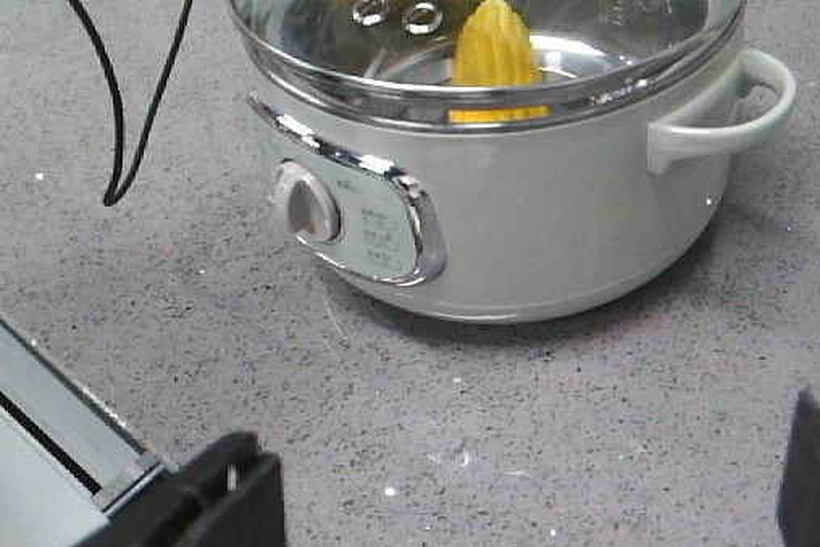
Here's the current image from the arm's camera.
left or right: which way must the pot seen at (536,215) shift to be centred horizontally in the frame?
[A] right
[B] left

B

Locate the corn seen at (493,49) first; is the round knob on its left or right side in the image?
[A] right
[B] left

B

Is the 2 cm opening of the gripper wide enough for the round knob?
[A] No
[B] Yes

A

